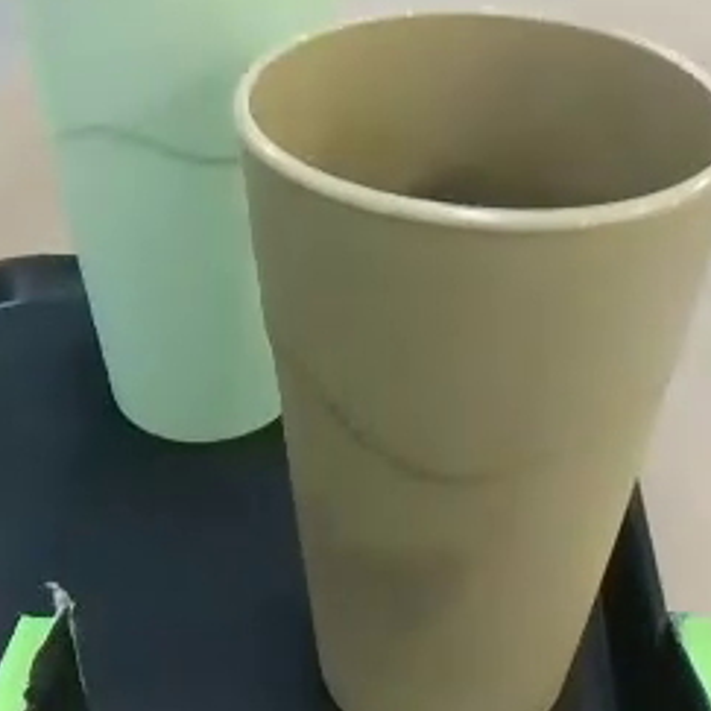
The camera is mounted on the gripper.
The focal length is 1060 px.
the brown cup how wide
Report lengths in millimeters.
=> about 69 millimetres
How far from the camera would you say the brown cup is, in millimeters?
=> about 155 millimetres
